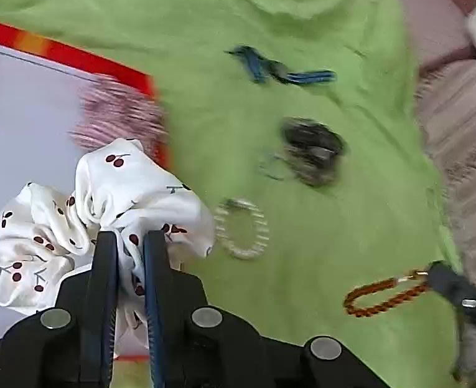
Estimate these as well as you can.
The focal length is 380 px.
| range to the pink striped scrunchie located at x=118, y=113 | 0.304 m |
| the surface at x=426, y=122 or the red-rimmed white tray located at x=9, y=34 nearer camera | the red-rimmed white tray located at x=9, y=34 |
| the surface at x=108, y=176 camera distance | 0.134 m |
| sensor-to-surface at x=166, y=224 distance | 0.133 m |
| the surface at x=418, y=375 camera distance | 0.474 m |
